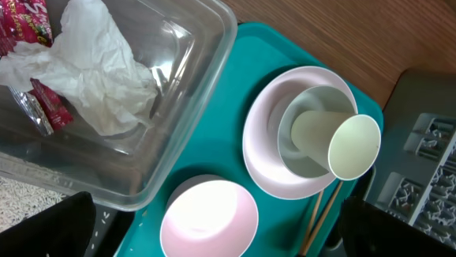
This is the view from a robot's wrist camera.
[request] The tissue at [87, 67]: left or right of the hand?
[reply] left
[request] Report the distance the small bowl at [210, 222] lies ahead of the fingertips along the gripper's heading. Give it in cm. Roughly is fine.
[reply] 17 cm
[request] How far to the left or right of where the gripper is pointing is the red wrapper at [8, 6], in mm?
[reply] 179 mm left
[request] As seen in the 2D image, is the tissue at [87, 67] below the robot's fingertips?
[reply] no
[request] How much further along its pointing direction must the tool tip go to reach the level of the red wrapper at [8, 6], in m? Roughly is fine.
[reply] 0.16 m
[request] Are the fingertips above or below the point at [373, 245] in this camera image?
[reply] above
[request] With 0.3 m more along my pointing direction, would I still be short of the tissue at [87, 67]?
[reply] no
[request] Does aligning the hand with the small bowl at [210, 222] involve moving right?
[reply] no
